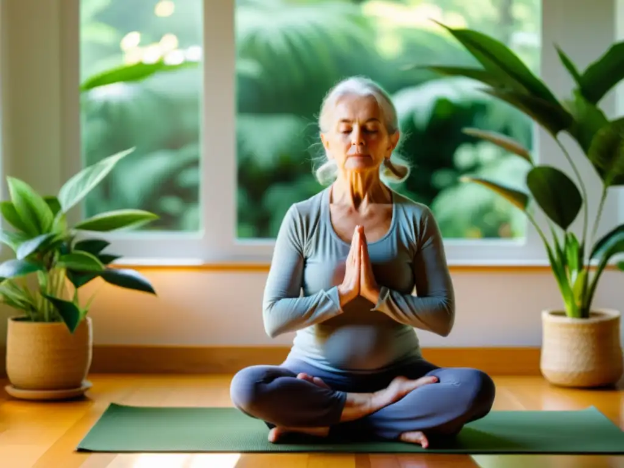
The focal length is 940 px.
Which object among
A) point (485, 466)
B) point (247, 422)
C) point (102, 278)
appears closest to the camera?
point (485, 466)

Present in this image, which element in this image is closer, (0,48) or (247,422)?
(247,422)

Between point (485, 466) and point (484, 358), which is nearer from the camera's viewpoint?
point (485, 466)

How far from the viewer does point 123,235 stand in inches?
154

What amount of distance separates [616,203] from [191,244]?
5.76 feet

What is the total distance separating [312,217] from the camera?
2721 millimetres

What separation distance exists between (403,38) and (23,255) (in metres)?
1.84

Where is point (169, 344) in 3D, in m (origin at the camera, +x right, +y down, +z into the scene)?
(-0.56, 0.44, 3.75)

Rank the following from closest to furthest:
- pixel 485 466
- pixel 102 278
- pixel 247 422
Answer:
pixel 485 466 → pixel 247 422 → pixel 102 278

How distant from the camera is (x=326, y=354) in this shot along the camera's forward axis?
265 cm

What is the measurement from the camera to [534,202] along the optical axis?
397 cm

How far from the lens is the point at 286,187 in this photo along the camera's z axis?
13.0 ft

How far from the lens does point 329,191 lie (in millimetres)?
2793

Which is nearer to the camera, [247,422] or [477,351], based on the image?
[247,422]

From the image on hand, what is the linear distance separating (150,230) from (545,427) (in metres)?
1.89

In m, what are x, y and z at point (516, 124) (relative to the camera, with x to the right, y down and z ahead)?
(0.86, -0.46, 3.96)

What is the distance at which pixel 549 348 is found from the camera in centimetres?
347

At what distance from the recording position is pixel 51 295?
314 centimetres

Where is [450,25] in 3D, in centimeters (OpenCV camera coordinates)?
(57, -86, 392)

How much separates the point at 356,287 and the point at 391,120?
20.0 inches

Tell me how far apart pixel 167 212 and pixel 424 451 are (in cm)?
183

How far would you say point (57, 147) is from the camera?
376 centimetres

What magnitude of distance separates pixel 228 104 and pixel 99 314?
3.24ft
